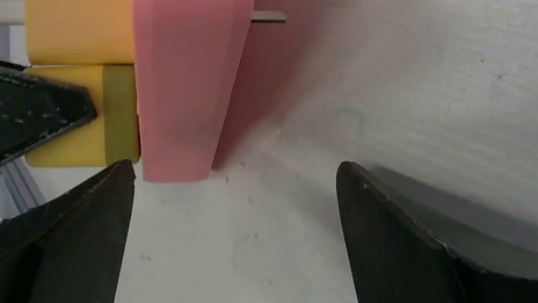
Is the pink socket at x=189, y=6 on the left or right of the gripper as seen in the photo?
left

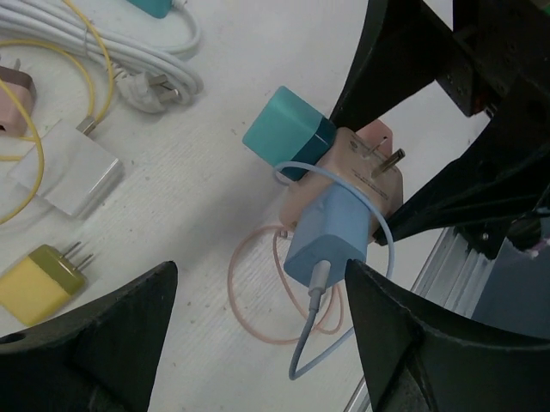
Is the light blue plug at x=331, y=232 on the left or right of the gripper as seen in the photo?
right

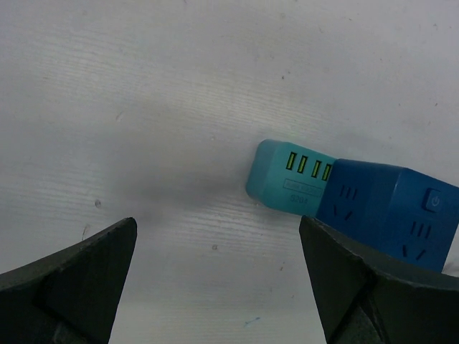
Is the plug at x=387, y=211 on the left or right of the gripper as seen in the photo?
right

